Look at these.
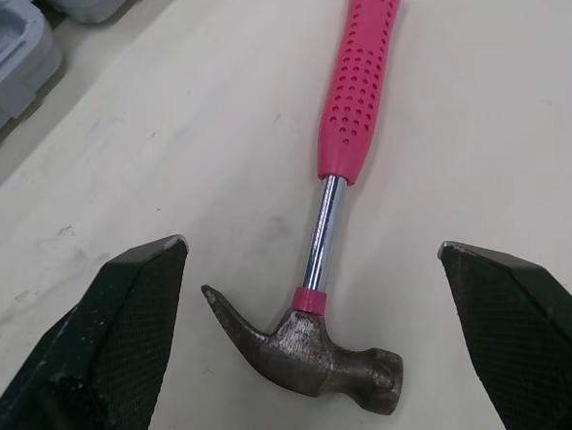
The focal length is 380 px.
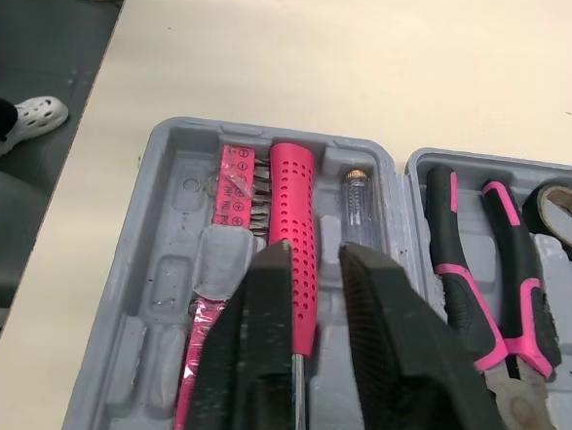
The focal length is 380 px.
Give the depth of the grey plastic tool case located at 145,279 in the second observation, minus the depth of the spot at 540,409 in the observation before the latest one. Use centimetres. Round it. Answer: 10
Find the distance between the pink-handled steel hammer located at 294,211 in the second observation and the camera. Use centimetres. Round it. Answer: 17
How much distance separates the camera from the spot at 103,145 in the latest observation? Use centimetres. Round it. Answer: 20
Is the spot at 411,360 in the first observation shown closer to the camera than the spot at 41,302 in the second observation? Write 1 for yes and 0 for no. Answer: 1
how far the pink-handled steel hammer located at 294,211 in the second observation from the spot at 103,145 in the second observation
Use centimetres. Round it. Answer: 11
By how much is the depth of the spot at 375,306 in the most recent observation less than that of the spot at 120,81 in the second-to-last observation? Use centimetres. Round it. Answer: 10
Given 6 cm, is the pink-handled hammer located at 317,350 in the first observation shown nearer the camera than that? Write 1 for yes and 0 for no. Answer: 0
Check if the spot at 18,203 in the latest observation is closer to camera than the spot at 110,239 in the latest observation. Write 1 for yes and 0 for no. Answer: 0
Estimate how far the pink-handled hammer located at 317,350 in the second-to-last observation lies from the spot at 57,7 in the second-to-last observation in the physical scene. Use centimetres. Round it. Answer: 18
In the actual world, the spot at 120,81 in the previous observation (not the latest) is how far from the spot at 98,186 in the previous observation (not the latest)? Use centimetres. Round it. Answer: 5
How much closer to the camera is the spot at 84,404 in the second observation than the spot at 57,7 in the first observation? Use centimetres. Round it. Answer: 4
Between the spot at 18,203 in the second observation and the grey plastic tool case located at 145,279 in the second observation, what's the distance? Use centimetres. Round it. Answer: 19
